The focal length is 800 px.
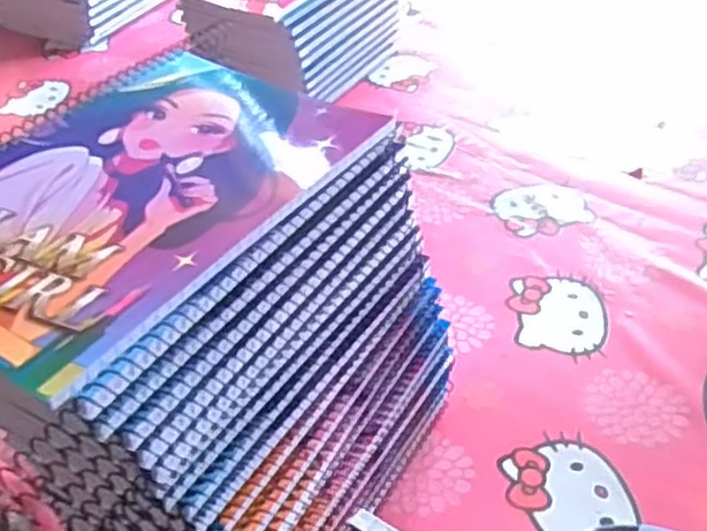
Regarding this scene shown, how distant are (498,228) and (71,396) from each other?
18.48 inches

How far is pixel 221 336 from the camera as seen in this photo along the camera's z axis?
0.322 meters

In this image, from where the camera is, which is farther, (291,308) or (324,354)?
(324,354)

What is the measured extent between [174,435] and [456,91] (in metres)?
0.643

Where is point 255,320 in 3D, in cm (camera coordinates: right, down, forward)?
(-3.9, 2.2, 33.6)

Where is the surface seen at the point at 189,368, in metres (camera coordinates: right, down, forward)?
(-0.061, 0.038, 0.311)

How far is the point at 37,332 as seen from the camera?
0.972ft

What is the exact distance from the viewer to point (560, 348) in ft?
1.885

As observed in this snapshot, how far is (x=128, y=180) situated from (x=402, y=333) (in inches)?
6.98

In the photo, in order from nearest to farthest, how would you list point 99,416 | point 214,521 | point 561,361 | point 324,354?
point 99,416 < point 214,521 < point 324,354 < point 561,361

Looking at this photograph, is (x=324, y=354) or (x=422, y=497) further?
(x=422, y=497)

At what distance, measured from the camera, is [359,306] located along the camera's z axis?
1.357ft

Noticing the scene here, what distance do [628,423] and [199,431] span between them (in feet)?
1.029

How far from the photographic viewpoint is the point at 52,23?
3.449 ft

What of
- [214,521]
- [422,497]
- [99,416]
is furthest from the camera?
[422,497]

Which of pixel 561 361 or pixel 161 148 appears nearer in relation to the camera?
pixel 161 148

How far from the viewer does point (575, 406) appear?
534 millimetres

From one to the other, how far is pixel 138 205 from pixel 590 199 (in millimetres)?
466

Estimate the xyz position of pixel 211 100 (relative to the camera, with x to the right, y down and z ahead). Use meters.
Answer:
(-0.070, -0.084, 0.410)

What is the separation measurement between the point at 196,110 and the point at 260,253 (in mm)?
113

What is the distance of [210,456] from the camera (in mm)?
343

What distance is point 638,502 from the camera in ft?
1.560

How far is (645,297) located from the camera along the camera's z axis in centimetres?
60.4
